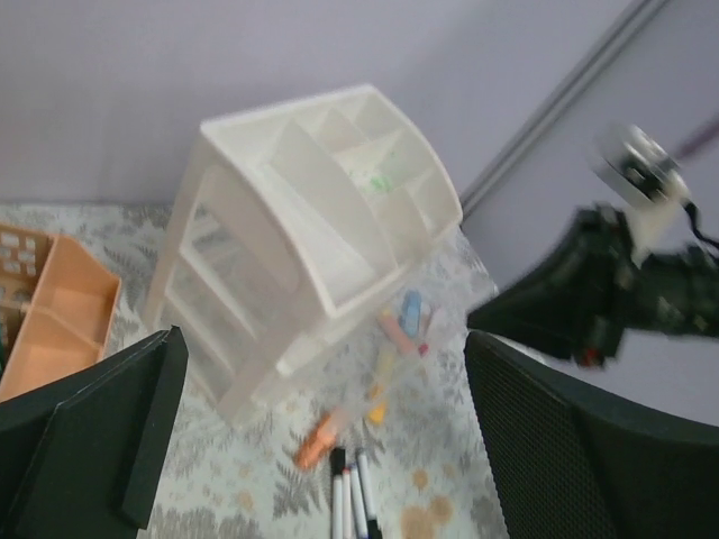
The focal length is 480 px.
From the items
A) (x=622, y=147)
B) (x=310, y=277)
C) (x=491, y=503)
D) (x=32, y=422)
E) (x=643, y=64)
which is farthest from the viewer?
(x=643, y=64)

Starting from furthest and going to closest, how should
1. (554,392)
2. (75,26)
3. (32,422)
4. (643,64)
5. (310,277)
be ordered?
(643,64) > (75,26) > (310,277) > (554,392) > (32,422)

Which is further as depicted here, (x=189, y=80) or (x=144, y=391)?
(x=189, y=80)

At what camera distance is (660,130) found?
2.356ft

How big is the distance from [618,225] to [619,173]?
0.170ft

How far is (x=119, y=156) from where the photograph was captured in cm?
53.4

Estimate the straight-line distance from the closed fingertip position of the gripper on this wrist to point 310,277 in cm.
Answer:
18.7

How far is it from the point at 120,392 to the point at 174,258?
0.34 meters

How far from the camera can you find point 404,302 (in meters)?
0.73

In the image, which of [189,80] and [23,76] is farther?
[189,80]

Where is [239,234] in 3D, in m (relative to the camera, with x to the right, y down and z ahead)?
(-0.091, -0.027, 0.362)

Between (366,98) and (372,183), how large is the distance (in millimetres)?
85

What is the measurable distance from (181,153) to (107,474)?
0.54 meters

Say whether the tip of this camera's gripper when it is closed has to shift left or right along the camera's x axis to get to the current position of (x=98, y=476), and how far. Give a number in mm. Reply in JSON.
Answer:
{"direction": "left", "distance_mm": 39}

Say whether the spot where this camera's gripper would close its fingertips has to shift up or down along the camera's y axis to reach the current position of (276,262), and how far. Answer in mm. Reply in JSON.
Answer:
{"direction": "up", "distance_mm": 26}

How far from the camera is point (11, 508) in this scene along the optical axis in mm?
65

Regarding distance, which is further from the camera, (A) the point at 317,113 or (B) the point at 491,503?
(B) the point at 491,503

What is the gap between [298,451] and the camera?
1.665 ft

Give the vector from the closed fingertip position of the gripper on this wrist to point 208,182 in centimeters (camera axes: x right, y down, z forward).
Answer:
(-10.1, -8.5, 20.6)

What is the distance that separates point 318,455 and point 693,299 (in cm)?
36.8

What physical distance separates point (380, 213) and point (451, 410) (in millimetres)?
312

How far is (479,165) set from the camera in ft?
2.96

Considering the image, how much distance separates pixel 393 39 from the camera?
57.1 centimetres

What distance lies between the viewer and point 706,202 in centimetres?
68.6

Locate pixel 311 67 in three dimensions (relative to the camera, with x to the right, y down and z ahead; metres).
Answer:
(-0.055, -0.230, 0.551)

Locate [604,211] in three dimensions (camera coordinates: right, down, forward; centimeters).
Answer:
(16.3, -3.8, 33.1)

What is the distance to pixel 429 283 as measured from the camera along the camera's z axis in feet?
2.58
